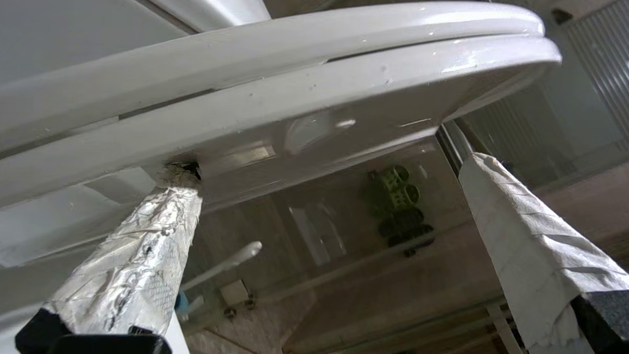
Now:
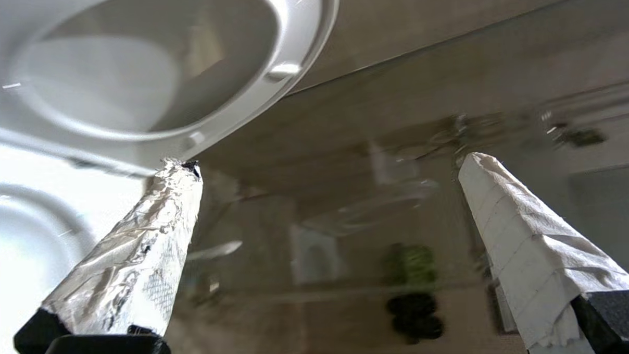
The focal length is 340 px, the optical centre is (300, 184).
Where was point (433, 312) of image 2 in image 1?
[421, 221]
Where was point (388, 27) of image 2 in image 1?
out of view
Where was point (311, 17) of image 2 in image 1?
out of view
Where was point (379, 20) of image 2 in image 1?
out of view
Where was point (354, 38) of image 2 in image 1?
out of view
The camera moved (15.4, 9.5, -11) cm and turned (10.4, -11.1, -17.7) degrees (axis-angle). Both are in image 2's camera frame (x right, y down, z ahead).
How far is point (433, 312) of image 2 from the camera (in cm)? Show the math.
Match in image 1: (421, 221)
Lens distortion: small
Without the rotation = (421, 221) rotated by (-10.4, 11.1, 17.7) degrees = (479, 343)
Disparity in x = 479 − 433 = 46 px
Pixels from centre = 479 − 300 = 179 px
Depth = (focal length × move right − pixels from centre × move ahead) ÷ disparity = (340 × 15.4 − 179 × (-11)) ÷ 46 = (5236 − (-1969)) ÷ 46 = 7205 ÷ 46 = 156.6 cm
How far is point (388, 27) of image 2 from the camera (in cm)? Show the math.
Match in image 1: out of view, so can't triangulate
Depth by eye ≈ 81.7 cm
